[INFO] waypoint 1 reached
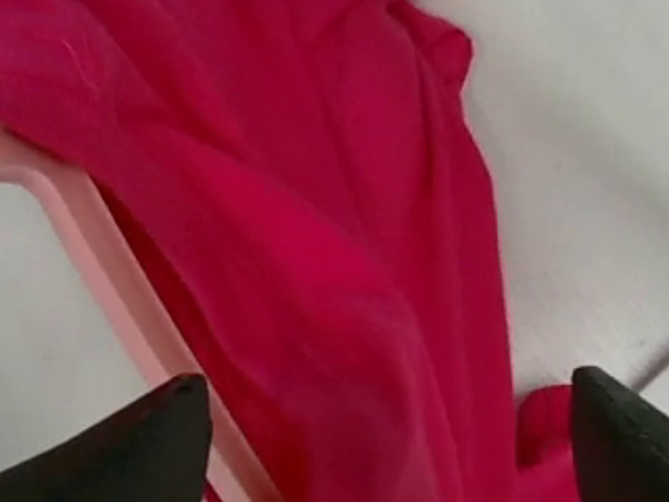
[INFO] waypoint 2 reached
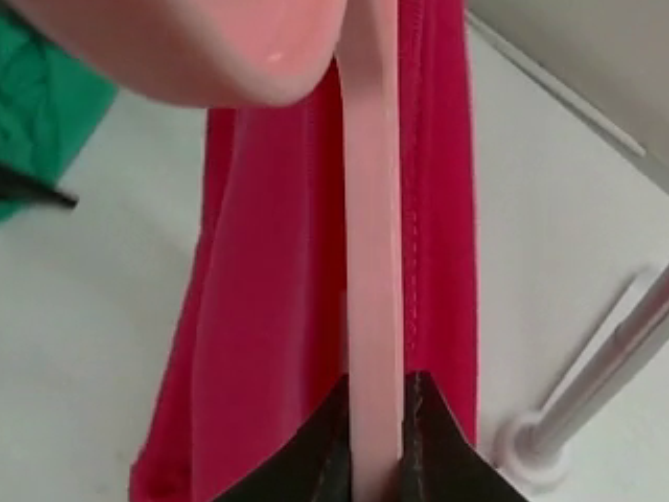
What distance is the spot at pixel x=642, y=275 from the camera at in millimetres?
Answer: 677 mm
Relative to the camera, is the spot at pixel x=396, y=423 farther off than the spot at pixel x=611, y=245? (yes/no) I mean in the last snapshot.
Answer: no
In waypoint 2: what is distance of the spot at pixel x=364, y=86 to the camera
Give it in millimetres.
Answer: 124 mm
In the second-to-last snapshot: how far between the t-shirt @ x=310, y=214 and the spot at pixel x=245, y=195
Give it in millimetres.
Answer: 24 mm
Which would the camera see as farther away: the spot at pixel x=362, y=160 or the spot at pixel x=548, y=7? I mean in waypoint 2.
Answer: the spot at pixel x=548, y=7
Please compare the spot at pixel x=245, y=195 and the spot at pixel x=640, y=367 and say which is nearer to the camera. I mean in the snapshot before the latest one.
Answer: the spot at pixel x=245, y=195
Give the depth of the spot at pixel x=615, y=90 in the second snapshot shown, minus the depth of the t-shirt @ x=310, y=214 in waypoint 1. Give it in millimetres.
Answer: 474 mm
